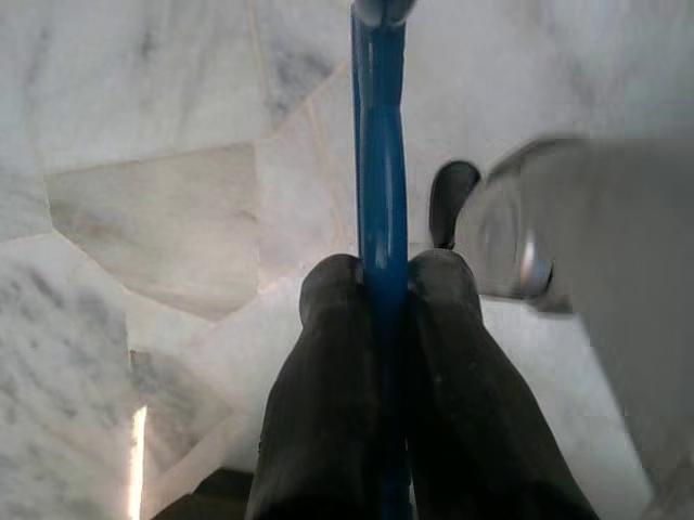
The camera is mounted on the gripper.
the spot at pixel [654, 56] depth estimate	540 mm.
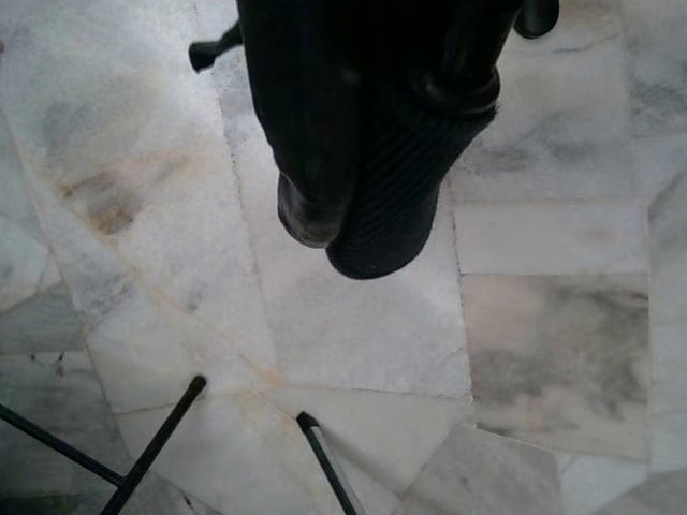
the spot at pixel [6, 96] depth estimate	668 mm.
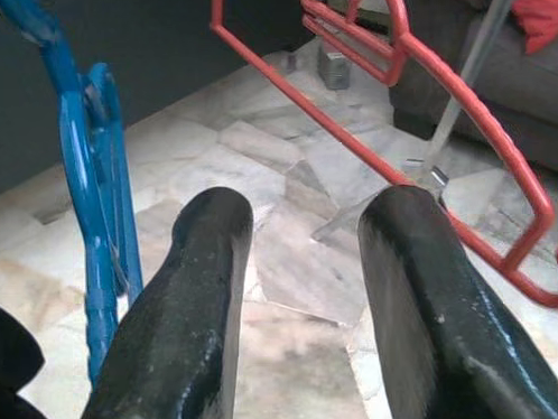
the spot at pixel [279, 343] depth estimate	877 mm.
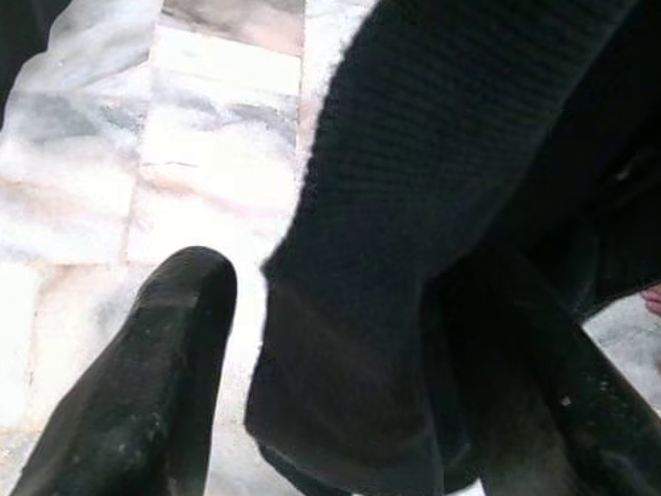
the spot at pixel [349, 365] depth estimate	84 mm.
